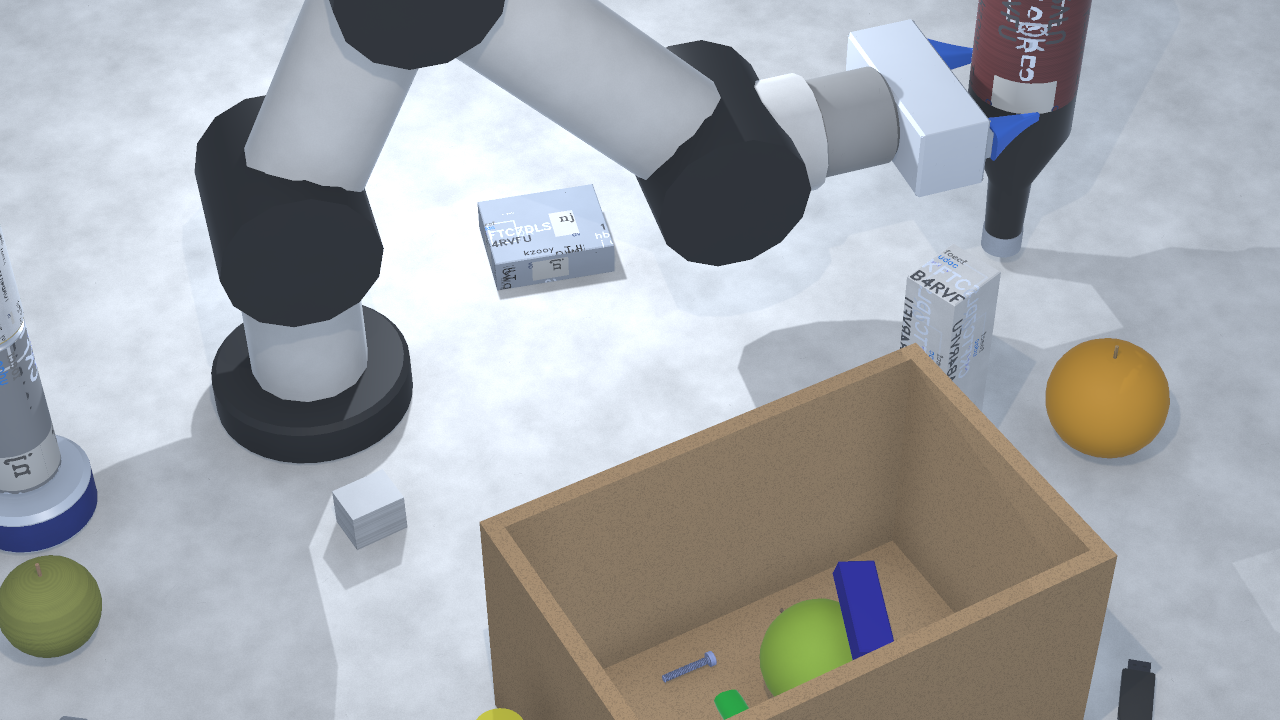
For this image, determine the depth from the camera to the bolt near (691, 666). Roughly 1.42 meters.
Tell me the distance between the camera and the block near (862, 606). Roughly 1.35 meters.
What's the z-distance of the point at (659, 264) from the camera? Roughly 1.71 meters.
